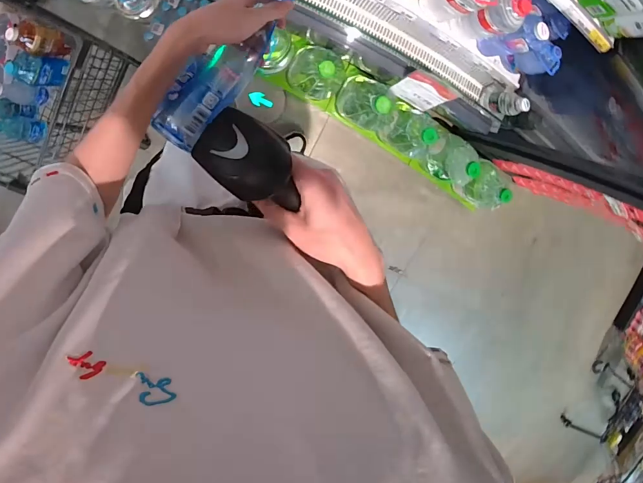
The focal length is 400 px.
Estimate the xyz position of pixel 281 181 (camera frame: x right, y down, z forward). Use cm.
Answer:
(-3.6, -5.2, 34.6)

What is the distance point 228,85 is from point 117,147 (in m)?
0.136

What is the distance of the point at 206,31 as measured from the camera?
328 millimetres

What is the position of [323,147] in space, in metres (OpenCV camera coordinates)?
(0.012, -0.340, 1.442)

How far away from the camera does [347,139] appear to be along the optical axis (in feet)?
4.788

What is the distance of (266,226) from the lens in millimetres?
416

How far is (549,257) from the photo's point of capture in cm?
164.0

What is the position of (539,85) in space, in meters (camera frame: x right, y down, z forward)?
(0.726, -0.426, 1.046)

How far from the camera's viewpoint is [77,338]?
0.207 meters

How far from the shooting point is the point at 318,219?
37.2 cm

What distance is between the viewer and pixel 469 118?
1.210 meters

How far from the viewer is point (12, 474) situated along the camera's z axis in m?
0.126

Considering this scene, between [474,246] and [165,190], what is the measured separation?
1.462 meters

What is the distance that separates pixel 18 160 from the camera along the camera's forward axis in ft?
2.272
